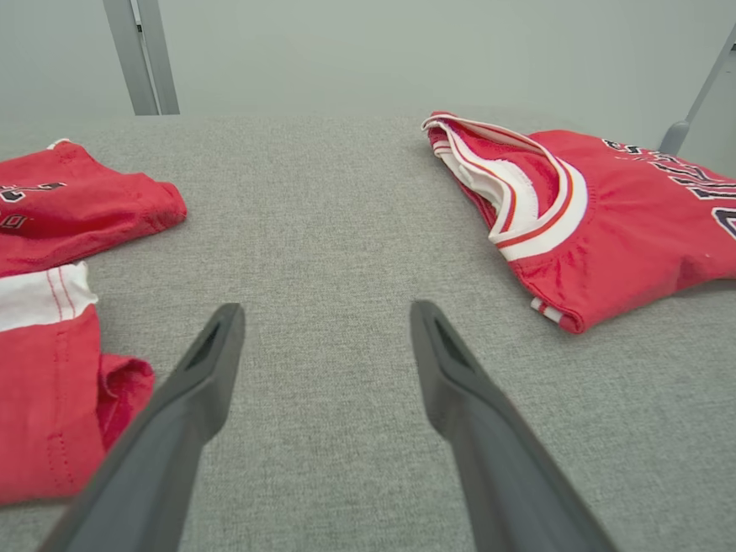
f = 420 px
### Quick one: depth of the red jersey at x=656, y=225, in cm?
Maybe 25.6 centimetres.

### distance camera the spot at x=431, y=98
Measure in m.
Its depth is about 0.749 metres.

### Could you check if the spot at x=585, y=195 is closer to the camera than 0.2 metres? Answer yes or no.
No

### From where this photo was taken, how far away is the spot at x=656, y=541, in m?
The depth is 0.157 metres.

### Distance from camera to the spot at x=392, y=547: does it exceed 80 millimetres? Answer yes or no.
Yes

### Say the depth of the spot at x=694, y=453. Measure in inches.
Close to 7.2 inches.

